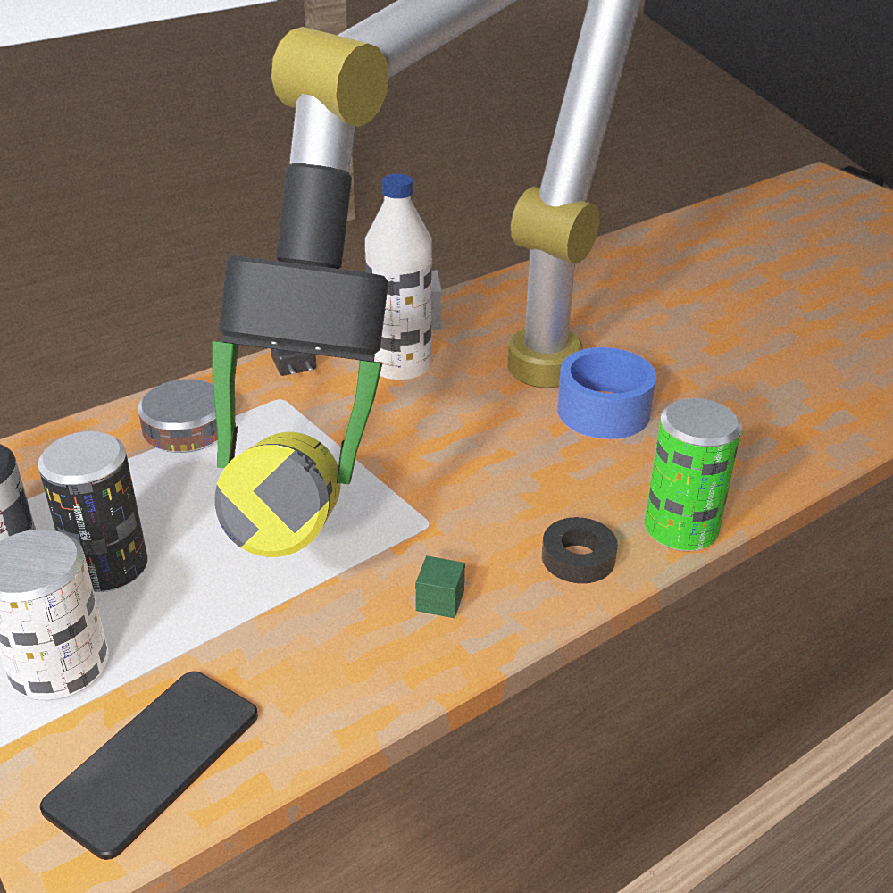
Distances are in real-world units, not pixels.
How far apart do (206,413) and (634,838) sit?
1.053 meters

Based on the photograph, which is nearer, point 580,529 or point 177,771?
point 177,771

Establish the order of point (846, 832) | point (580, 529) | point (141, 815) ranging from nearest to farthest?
point (846, 832), point (141, 815), point (580, 529)

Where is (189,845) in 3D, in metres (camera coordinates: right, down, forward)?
(-0.168, 0.261, 0.710)

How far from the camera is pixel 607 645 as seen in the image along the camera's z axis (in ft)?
6.605

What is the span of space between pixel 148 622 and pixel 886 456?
0.707m

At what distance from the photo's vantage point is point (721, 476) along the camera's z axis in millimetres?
895

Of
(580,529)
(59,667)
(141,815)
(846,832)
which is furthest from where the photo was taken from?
(580,529)

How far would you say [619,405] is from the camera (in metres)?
1.052

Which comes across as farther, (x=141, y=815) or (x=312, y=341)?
(x=312, y=341)

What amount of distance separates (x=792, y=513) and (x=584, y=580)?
0.222m

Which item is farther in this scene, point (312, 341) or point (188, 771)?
point (312, 341)

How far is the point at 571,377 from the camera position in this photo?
1077 mm

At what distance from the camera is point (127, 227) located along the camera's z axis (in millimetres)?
3404

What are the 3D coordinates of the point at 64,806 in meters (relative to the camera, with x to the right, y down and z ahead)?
(-0.255, 0.240, 0.722)

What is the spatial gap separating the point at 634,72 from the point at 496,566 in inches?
165.23

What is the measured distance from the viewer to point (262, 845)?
167.2 cm

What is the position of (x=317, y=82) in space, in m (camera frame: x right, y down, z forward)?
(-0.095, -0.269, 0.801)

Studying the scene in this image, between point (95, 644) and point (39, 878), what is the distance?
0.562 feet

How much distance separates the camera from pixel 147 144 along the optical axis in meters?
3.959

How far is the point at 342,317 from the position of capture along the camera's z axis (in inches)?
32.51

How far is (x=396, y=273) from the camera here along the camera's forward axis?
1.082 metres

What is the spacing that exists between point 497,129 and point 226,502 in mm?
3567
